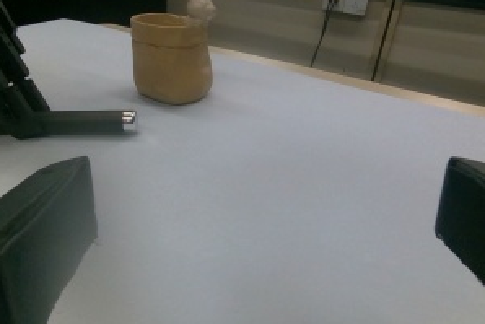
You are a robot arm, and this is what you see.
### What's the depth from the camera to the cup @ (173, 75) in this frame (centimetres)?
roughly 34.7 centimetres

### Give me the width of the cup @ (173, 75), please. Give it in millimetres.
roughly 76 millimetres

